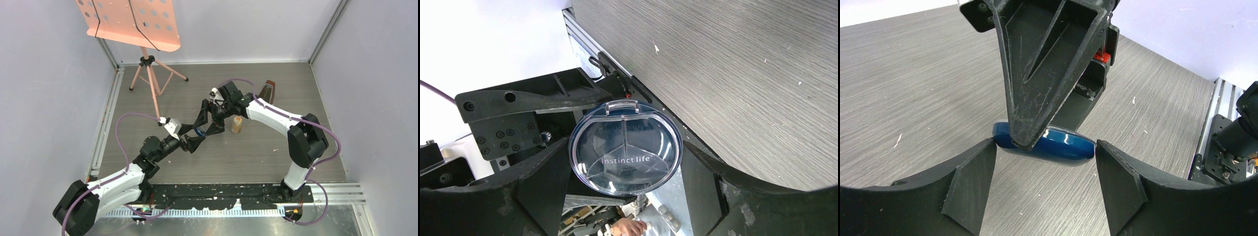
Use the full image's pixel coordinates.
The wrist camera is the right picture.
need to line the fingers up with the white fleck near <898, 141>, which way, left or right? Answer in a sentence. Pretty sure it's left.
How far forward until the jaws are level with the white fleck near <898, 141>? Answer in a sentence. It's 87 mm.
